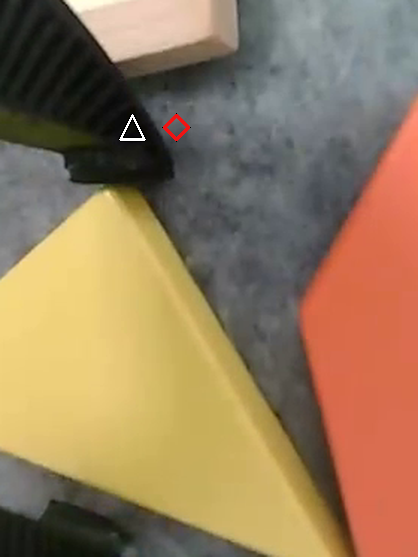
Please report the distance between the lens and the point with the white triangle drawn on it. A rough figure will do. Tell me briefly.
The depth is 11 centimeters.
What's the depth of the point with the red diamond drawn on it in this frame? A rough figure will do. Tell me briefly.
11 centimeters from the camera.
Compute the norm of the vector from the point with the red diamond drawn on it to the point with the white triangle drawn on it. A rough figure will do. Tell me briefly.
1 centimeter or so.
